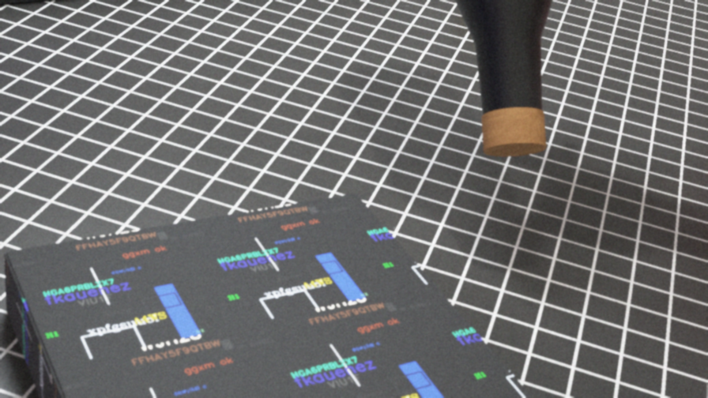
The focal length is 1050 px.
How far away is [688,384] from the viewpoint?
460 mm

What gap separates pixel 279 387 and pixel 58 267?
10.6 centimetres

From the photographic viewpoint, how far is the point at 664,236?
0.559 metres

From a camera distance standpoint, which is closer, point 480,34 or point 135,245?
point 135,245

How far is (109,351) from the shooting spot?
14.92 inches

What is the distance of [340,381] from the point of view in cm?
38.4

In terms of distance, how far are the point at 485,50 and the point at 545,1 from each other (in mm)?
37

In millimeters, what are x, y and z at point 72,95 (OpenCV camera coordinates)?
(-159, -58, 588)

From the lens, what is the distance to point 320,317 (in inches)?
16.25

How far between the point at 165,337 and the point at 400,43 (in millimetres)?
376

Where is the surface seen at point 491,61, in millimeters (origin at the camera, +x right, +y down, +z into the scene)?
(65, -65, 497)

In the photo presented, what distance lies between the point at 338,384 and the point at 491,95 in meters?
0.177

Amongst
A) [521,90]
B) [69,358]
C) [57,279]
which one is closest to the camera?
[69,358]

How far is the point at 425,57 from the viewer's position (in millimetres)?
702

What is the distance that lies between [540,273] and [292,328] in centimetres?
15.9

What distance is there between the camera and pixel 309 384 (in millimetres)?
381

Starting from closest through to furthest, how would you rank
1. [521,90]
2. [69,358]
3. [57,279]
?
[69,358] < [57,279] < [521,90]

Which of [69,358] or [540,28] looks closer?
[69,358]

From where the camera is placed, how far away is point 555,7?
0.815m

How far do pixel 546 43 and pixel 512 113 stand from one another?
28.2cm

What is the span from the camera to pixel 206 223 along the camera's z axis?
1.489 ft

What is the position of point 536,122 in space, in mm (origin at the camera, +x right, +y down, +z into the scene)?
(86, -36, 491)

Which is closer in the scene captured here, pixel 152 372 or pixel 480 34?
pixel 152 372
